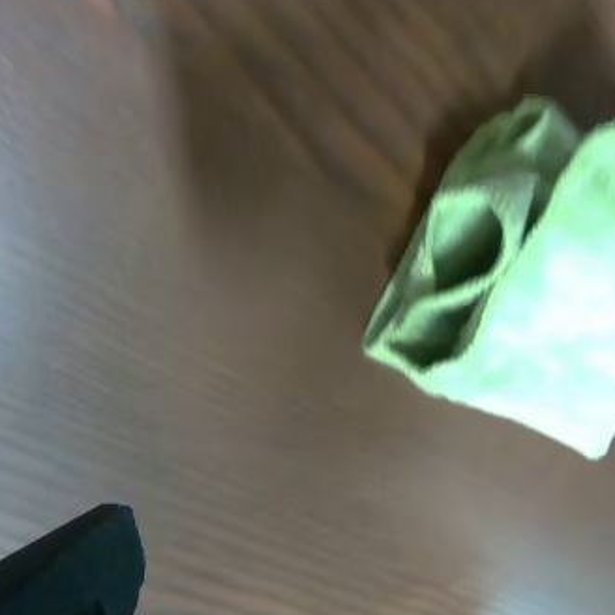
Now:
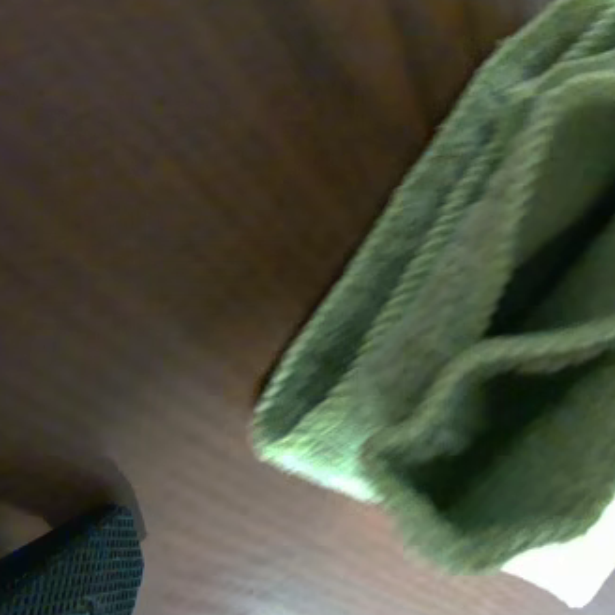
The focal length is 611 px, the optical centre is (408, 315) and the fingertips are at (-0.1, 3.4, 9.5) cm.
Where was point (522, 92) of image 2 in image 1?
[456, 178]
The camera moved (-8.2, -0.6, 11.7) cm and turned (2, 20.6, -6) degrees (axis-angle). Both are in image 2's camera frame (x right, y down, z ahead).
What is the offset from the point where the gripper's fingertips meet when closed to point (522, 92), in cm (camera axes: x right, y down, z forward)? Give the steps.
In image 1: (456, 178)
Lens distortion: small
Without the rotation = (456, 178) rotated by (-2, -20.6, 6) degrees = (246, 190)
Shift in x = 246 - 522 = -276 px
Pixels from centre = 246 - 408 = -162 px
Depth = (focal length · move right - pixels from centre · move ahead) / shift = (611 · (-8.2) - (-162) · 11.7) / (-276) = (-5010.2 - (-1895.4)) / (-276) = -3114.8 / (-276) = 11.3 cm
Right of the camera = (x - centre x) · depth / focal length = (522 - 408) · 11.3 / 611 = 2.1 cm
Down from the camera = (y - centre y) · depth / focal length = (92 - 315) · 11.3 / 611 = -4.1 cm
Offset = (right, down, depth) - fingertips = (2.1, -4.1, 11.3) - (-0.1, 3.4, 9.5) = (2.2, -7.5, 1.8) cm
Between the fingers? no
